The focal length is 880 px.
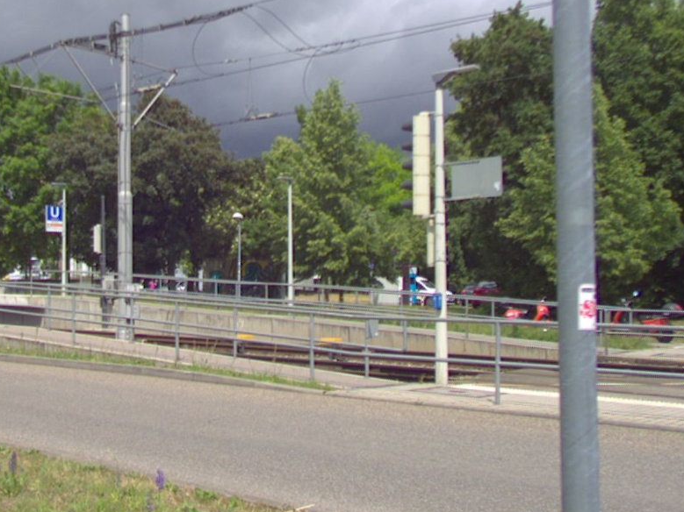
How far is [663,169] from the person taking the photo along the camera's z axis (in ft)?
113

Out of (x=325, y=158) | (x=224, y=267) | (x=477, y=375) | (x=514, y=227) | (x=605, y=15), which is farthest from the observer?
(x=224, y=267)

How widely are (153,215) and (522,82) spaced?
15694 millimetres

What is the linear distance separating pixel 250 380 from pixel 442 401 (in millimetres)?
2508

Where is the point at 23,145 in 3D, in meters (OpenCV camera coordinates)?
(-18.84, -6.44, 49.58)

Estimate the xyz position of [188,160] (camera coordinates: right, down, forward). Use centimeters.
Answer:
(-631, -382, 3552)

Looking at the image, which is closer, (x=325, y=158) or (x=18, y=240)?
(x=325, y=158)

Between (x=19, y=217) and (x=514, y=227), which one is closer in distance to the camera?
(x=514, y=227)

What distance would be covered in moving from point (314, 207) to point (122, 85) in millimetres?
12655

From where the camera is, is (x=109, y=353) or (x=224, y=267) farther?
(x=224, y=267)

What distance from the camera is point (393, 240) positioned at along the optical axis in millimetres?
32923

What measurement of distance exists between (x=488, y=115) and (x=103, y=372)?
28676mm

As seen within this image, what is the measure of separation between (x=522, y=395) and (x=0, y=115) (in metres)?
41.2

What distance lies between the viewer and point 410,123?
12.6 meters

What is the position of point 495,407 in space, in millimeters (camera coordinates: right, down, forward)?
(1523, 1532, 9694)

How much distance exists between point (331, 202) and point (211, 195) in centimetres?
671

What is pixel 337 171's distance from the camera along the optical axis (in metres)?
34.0

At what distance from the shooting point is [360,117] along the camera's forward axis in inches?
1359

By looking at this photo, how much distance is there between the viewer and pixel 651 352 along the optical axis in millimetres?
19260

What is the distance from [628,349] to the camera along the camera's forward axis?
20.4 m

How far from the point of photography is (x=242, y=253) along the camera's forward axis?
4434cm

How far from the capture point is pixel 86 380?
37.2 ft

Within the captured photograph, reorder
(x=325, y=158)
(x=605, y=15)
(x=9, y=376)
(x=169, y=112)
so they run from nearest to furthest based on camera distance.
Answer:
(x=605, y=15), (x=9, y=376), (x=325, y=158), (x=169, y=112)
